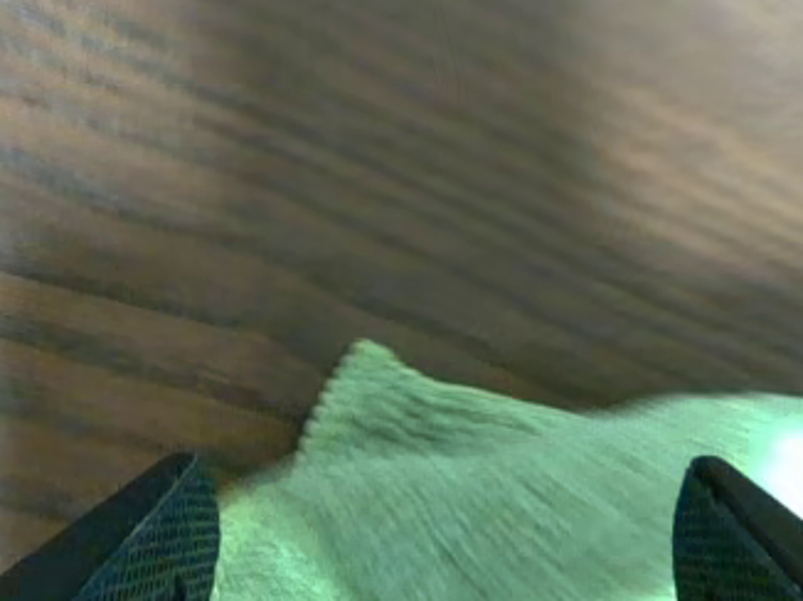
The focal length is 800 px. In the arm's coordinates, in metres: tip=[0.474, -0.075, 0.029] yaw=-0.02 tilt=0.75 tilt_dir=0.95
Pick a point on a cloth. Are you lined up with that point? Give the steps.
Cloth: pixel (459, 523)
Going straight down, the gripper lands at: (326, 453)
Offset right in the image ≈ 0.021 m
Offset up in the image ≈ -0.012 m
Image right, in the arm's axes = (cos(yaw), sin(yaw)) = (cos(-0.02), sin(-0.02)) = (1.000, -0.020)
Image up, in the arm's axes = (-sin(yaw), cos(yaw)) = (0.020, 1.000)
Move = offset right × image right + offset up × image up = 0.021 × (1.000, -0.020) + (-0.012) × (0.020, 1.000) = (0.021, -0.012) m
Target = tip + move = (0.474, -0.075) + (0.021, -0.012) = (0.495, -0.087) m
Distance to move = √(0.021² + (-0.012)²) = 0.024 m
Lined up (within 0.02 m)? 0.024 ≥ 0.02, so no
